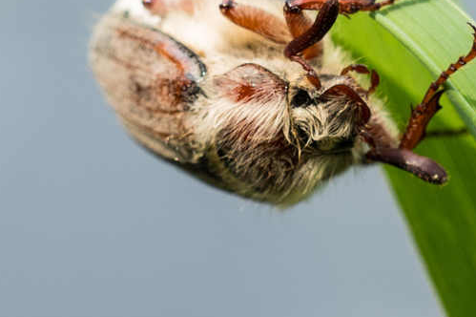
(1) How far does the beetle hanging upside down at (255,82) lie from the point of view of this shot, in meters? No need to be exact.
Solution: Estimated at 0.09 m.
